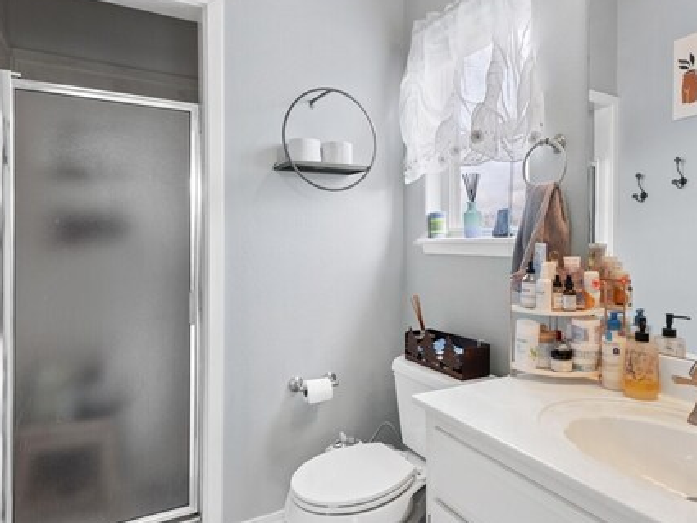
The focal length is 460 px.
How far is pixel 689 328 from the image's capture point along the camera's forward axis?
110 centimetres

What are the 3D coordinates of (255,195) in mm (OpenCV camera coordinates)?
(-371, -267, 1879)

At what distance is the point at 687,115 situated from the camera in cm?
108

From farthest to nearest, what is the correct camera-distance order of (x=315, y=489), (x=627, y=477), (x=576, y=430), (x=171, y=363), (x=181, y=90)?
(x=181, y=90) → (x=171, y=363) → (x=315, y=489) → (x=576, y=430) → (x=627, y=477)

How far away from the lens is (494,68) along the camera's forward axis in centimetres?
155

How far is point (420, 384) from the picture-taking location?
179cm

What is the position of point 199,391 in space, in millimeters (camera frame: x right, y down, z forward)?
(-582, 509, 1874)

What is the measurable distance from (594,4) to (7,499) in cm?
246

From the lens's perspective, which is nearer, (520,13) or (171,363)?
(520,13)

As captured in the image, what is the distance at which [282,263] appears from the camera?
6.39 ft

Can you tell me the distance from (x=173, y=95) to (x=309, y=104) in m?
1.05

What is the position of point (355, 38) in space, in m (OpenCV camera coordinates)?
(0.04, -1.01, 2.06)

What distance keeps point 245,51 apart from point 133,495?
1.79 meters

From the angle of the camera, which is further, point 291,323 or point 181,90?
point 181,90

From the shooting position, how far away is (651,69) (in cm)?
116

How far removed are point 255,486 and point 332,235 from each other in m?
1.08

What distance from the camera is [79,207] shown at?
1.72 meters

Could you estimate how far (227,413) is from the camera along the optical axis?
186 cm

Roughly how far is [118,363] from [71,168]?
28.9 inches

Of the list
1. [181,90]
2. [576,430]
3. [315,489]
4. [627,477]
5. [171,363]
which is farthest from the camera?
[181,90]

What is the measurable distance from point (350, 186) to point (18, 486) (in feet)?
5.38

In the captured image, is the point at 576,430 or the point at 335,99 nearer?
the point at 576,430

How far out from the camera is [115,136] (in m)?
1.76
